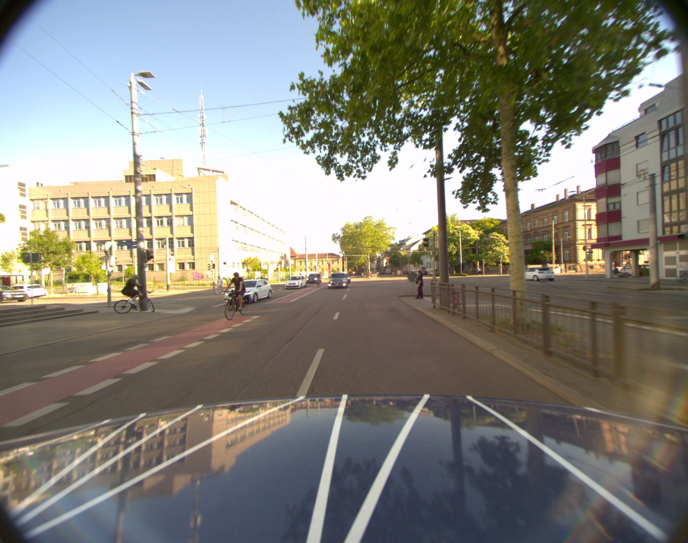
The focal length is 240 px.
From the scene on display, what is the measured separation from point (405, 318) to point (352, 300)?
6938 mm

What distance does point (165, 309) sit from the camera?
552 inches

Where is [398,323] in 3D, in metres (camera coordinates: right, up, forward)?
(1.85, -1.73, 8.46)

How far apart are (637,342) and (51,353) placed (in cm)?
1112

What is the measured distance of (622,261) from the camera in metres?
51.1

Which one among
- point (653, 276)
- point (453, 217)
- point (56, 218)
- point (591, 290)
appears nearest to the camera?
point (653, 276)

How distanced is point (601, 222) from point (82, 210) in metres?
87.4

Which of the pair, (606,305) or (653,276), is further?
(653,276)

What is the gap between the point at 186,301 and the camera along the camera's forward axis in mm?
17720

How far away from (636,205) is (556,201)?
47848 millimetres

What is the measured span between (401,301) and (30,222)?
80.3 m

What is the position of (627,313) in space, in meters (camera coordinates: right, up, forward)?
(10.76, -1.49, 9.21)

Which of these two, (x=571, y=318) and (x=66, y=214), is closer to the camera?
(x=571, y=318)

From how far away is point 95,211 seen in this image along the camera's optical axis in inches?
2012

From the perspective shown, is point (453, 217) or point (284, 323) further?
point (453, 217)

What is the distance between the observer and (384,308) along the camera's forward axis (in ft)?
39.6

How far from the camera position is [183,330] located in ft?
26.8

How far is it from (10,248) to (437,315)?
3211 inches

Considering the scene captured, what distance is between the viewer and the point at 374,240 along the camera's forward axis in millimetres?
70482

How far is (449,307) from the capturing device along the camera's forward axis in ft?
24.2

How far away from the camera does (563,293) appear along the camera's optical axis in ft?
55.8

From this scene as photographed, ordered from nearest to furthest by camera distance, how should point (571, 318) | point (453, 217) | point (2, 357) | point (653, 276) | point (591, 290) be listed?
point (2, 357)
point (571, 318)
point (653, 276)
point (591, 290)
point (453, 217)

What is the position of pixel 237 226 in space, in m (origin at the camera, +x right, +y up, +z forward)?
(-26.67, 11.92, 59.71)
